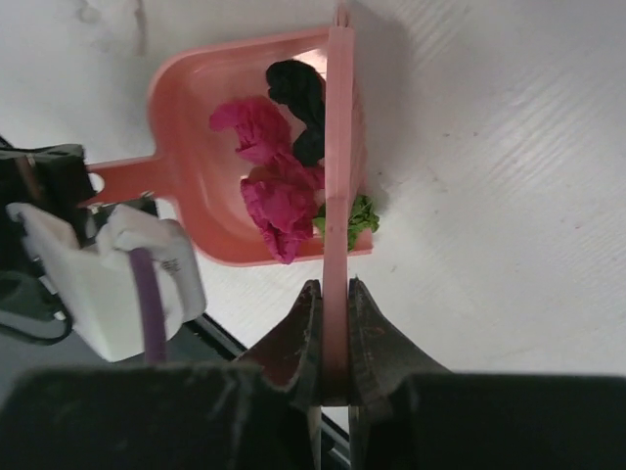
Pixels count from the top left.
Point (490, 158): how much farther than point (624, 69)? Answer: 4.2 centimeters
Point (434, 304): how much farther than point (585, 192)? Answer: 7.0 centimeters
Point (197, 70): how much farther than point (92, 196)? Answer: 6.7 centimeters
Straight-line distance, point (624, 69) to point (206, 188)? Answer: 26.1 centimeters
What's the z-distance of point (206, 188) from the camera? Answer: 30.7 centimeters
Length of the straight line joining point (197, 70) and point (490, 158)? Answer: 19.0 centimeters
